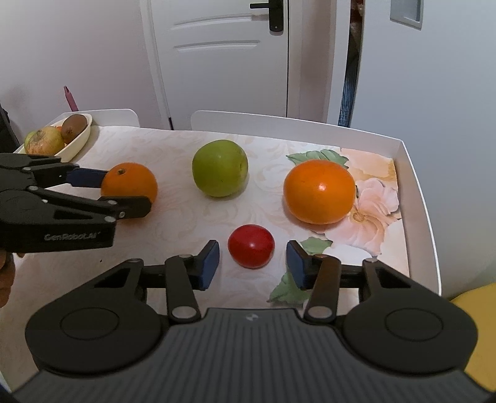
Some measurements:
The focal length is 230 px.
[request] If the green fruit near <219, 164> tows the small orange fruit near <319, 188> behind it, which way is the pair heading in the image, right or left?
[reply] left
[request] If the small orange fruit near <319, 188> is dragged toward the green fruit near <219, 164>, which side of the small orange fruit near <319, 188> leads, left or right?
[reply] left
